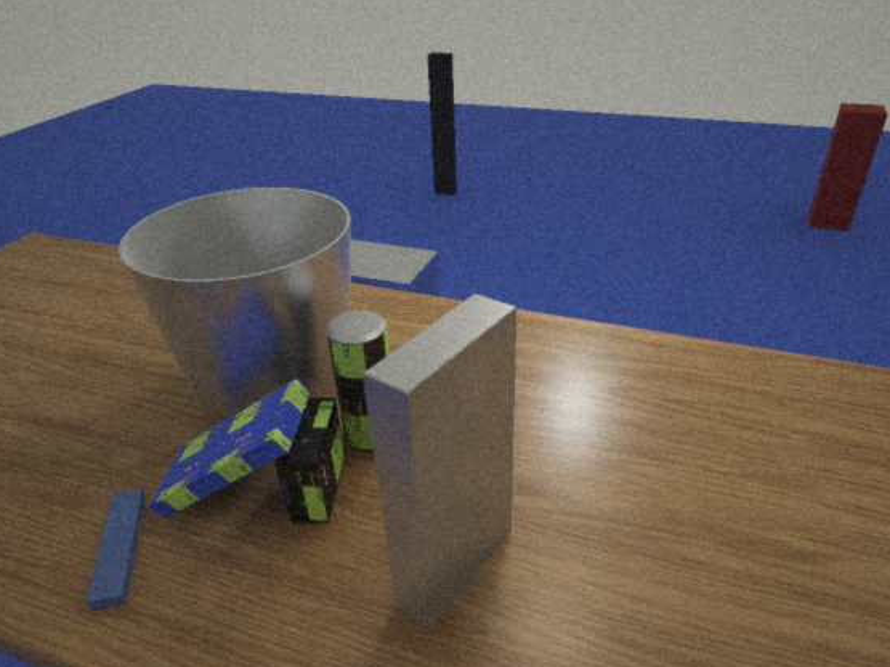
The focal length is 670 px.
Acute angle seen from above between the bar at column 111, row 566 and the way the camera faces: 11°
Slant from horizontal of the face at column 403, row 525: 90°
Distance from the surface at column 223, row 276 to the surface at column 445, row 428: 44.5 centimetres
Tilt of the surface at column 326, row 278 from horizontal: 82°
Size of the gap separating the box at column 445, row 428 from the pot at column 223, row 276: 19.1 centimetres
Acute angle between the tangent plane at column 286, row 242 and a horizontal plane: 82°
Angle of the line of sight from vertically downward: 58°
